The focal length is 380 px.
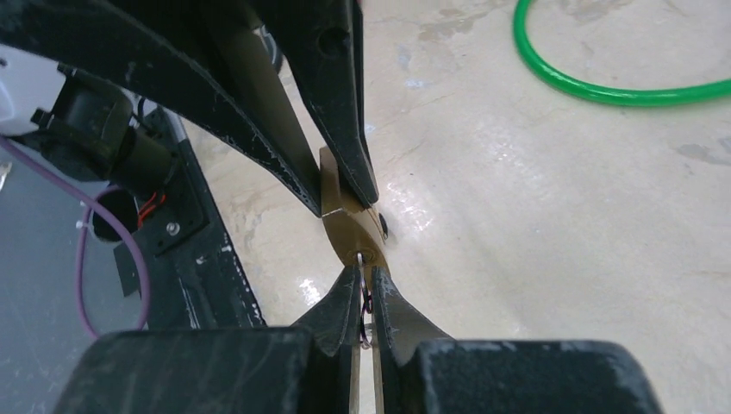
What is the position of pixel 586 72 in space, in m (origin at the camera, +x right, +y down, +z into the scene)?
(0.194, -0.126, 0.336)

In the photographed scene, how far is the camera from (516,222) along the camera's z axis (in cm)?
30.7

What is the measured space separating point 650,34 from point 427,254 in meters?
0.281

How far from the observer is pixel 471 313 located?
292 millimetres

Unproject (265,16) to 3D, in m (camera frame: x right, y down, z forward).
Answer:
(-0.023, -0.043, 0.082)

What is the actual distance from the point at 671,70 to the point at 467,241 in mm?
227

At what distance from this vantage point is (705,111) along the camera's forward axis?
0.294 metres

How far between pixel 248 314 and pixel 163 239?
137 millimetres

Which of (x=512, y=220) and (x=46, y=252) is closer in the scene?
(x=512, y=220)

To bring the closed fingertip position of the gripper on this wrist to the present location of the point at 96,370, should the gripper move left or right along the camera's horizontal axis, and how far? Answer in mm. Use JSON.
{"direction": "left", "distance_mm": 21}

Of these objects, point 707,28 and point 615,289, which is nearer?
point 615,289

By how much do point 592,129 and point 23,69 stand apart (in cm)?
45.3

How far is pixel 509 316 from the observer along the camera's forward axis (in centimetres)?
28.4

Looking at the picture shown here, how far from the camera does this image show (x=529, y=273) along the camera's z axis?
0.290 meters

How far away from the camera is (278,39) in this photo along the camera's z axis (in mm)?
88

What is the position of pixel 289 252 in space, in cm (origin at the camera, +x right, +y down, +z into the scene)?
(-8.0, 3.9, 36.0)

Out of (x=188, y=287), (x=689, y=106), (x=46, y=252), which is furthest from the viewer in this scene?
(x=46, y=252)

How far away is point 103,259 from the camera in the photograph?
41.9cm

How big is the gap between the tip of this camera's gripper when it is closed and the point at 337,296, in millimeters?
44

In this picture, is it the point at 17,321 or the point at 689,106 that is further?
the point at 17,321

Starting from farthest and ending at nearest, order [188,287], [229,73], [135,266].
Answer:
1. [135,266]
2. [188,287]
3. [229,73]

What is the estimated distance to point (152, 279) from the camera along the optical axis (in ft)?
1.271

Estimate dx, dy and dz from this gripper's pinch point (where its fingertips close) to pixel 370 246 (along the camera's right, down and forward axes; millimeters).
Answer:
(1, -12, 5)

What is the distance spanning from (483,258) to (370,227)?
0.586ft

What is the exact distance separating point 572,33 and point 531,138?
12.1cm

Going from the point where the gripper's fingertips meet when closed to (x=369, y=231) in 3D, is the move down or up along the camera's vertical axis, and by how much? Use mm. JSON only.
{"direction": "up", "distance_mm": 18}

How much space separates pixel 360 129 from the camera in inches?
5.14
